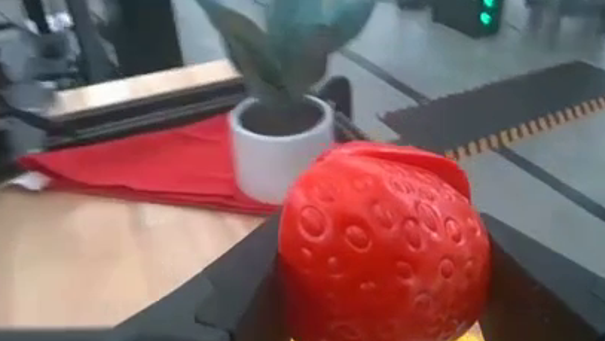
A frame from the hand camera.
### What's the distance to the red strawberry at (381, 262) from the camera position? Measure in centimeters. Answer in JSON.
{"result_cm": 8.0}

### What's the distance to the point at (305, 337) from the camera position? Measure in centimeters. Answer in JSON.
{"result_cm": 9.0}

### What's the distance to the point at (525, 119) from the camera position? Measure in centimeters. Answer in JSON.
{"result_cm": 223.6}

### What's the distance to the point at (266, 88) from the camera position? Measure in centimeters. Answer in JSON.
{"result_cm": 42.7}

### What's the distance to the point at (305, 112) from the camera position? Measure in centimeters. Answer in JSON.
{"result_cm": 47.3}

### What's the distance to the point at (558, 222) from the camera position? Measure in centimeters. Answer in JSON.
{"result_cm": 164.9}

